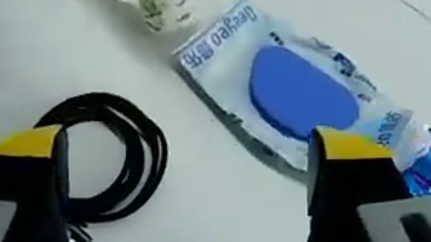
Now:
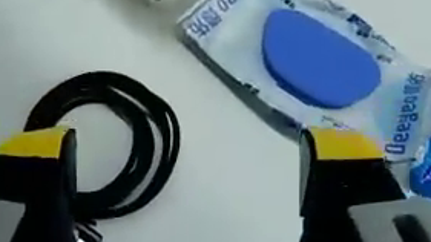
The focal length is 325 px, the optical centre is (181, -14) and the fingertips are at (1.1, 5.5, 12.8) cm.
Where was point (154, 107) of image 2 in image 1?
[146, 128]
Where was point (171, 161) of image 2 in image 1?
[158, 175]
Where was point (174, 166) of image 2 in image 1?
[161, 180]
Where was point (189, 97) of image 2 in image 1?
[178, 123]
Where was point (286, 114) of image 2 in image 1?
[265, 143]
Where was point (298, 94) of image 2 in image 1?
[278, 126]
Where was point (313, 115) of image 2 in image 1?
[290, 146]
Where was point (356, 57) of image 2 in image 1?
[338, 95]
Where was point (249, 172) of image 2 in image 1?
[228, 192]
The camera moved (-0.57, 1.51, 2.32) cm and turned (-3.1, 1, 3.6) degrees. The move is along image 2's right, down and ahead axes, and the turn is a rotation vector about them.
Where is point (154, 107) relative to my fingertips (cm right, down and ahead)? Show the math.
In image 1: (146, 128)
Lens distortion: too large to triangulate
Depth by eye: about 21.2 cm
Right of the camera: about -1.9 cm
Down from the camera: about 8.4 cm
Offset = (right, down, depth) - fingertips = (-1.9, 8.4, 21.2) - (1.1, 5.5, 12.8) = (-3.0, 2.9, 8.4) cm
Would the fingertips close on that exact spot? no
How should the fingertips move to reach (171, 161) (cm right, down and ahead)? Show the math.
In image 1: (158, 175)
Lens distortion: too large to triangulate
Depth by eye: about 18.3 cm
Right of the camera: about -0.6 cm
Down from the camera: about 11.1 cm
Offset = (right, down, depth) - fingertips = (-0.6, 11.1, 18.3) - (1.1, 5.5, 12.8) = (-1.7, 5.6, 5.5) cm
Would the fingertips close on that exact spot? no
